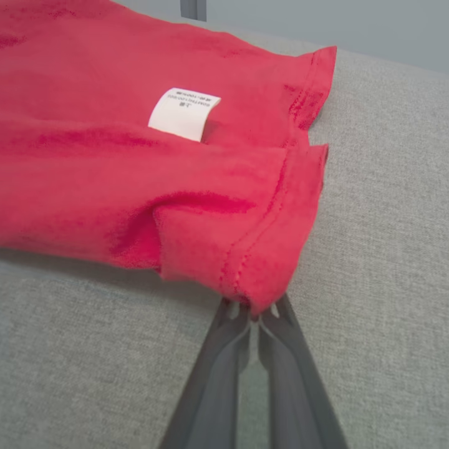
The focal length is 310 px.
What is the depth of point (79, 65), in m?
0.176
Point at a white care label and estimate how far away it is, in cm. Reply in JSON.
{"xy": [183, 108], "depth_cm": 13.9}
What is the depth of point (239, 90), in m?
0.179
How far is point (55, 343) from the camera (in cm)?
10.8
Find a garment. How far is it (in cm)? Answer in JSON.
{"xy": [8, 154], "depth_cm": 13.6}
